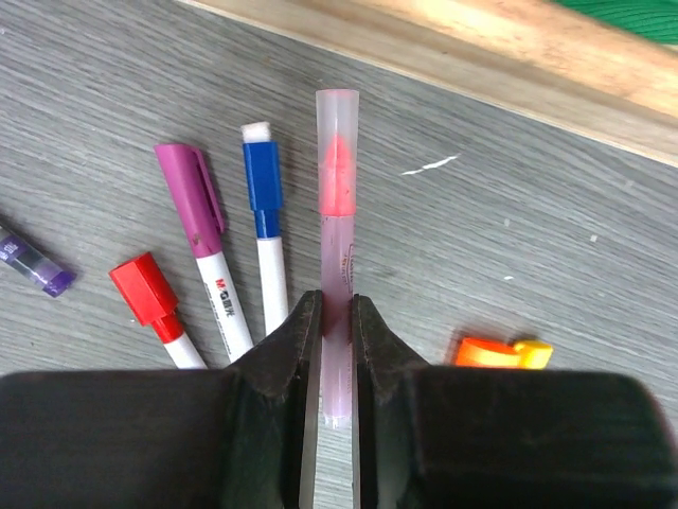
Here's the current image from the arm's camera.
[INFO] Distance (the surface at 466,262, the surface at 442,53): 8.6 centimetres
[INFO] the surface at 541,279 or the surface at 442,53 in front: the surface at 442,53
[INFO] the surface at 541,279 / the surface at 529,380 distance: 16.6 centimetres
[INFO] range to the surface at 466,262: 17.7 centimetres
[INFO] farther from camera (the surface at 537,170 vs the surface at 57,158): the surface at 537,170
